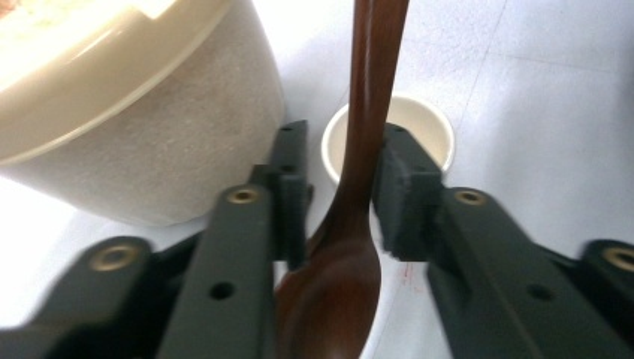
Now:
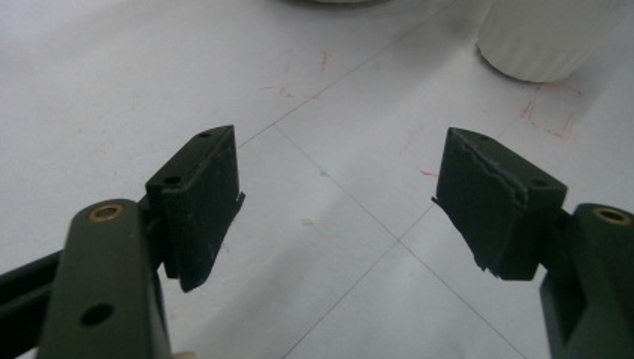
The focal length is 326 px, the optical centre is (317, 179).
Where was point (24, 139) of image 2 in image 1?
out of view
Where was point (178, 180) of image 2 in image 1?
on the gripper
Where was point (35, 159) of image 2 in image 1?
out of view
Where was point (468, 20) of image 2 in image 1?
hidden
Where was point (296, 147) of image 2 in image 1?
out of view
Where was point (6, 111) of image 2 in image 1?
out of view
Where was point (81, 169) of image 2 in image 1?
out of view
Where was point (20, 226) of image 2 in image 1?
out of view
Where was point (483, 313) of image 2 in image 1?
out of view
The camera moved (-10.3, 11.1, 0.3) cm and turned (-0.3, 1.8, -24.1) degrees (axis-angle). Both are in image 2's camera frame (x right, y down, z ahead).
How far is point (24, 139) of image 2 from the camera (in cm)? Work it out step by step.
Match in image 1: out of view, so can't triangulate
Depth ≈ 17.3 cm
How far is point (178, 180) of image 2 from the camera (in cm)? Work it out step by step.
Match in image 1: it moves with the camera, so can't triangulate
Depth ≈ 7.9 cm
